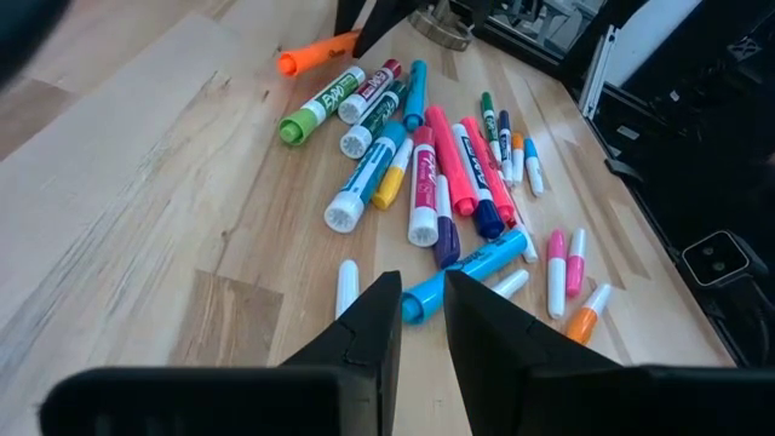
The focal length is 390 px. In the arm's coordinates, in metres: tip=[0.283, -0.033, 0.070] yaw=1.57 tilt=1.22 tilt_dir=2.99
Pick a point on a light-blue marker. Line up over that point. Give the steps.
Light-blue marker: pixel (488, 259)
Where the gripper would land: (339, 406)
Error right in the image ~ 0.080 m
Error up in the image ~ 0.094 m
Image right, in the arm's axes = (cos(yaw), sin(yaw)) = (cos(1.57), sin(1.57)) = (0.001, 1.000)
Image up, in the arm's axes = (-sin(yaw), cos(yaw)) = (-1.000, 0.001)
Move = error right * image right + error up * image up = 0.080 * (0.001, 1.000) + 0.094 * (-1.000, 0.001) = (-0.094, 0.080) m
Target = tip + move = (0.283, -0.033) + (-0.094, 0.080) = (0.189, 0.047) m
Distance to move = sqrt((-0.094)**2 + 0.080**2) = 0.123 m
Lined up to begin with (within 0.02 m)? 0.123 >= 0.02, so no
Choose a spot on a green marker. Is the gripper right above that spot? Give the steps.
Green marker: pixel (303, 121)
Where the gripper would land: (339, 406)
Error right in the image ~ -0.049 m
Error up in the image ~ 0.164 m
Image right, in the arm's axes = (cos(yaw), sin(yaw)) = (cos(1.57), sin(1.57)) = (0.001, 1.000)
Image up, in the arm's axes = (-sin(yaw), cos(yaw)) = (-1.000, 0.001)
Move = error right * image right + error up * image up = -0.049 * (0.001, 1.000) + 0.164 * (-1.000, 0.001) = (-0.164, -0.049) m
Target = tip + move = (0.283, -0.033) + (-0.164, -0.049) = (0.119, -0.082) m
Distance to move = sqrt((-0.164)**2 + (-0.049)**2) = 0.171 m
Lined up (within 0.02 m)? 0.171 >= 0.02, so no
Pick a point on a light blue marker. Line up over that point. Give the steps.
Light blue marker: pixel (343, 213)
Where the gripper would land: (339, 406)
Error right in the image ~ -0.013 m
Error up in the image ~ 0.095 m
Image right, in the arm's axes = (cos(yaw), sin(yaw)) = (cos(1.57), sin(1.57)) = (0.001, 1.000)
Image up, in the arm's axes = (-sin(yaw), cos(yaw)) = (-1.000, 0.001)
Move = error right * image right + error up * image up = -0.013 * (0.001, 1.000) + 0.095 * (-1.000, 0.001) = (-0.095, -0.013) m
Target = tip + move = (0.283, -0.033) + (-0.095, -0.013) = (0.188, -0.046) m
Distance to move = sqrt((-0.095)**2 + (-0.013)**2) = 0.096 m
Lined up to begin with (within 0.02 m)? 0.096 >= 0.02, so no
